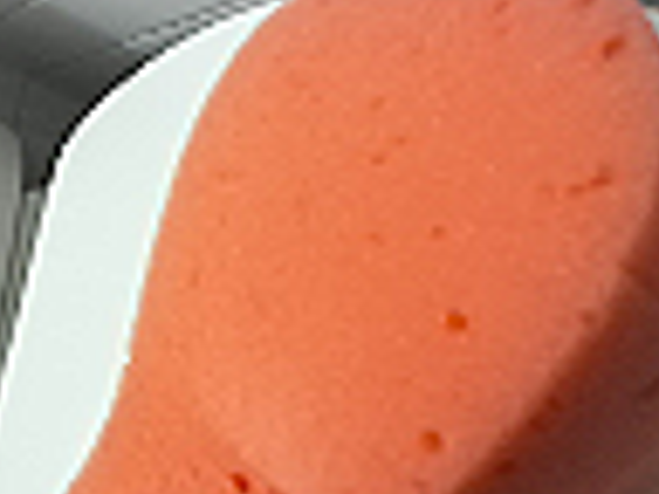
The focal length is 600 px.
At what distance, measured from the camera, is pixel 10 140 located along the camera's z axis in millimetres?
499

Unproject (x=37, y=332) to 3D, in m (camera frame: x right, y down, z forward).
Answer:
(-0.190, 0.056, 0.368)

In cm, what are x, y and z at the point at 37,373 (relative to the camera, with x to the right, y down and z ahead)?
(-18.7, 8.1, 36.0)

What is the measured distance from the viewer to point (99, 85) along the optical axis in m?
0.606

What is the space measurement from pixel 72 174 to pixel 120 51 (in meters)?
0.189

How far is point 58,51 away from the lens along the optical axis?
0.543 m

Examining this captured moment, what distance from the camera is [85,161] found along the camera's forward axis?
36.2 cm

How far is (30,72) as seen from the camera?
608 mm

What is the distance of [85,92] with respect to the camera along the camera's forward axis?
0.633m

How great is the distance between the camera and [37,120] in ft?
2.069

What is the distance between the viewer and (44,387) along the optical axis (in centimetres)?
35.5

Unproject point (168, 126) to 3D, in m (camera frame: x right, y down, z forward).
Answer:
(-0.086, -0.064, 0.316)

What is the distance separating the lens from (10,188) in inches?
18.86
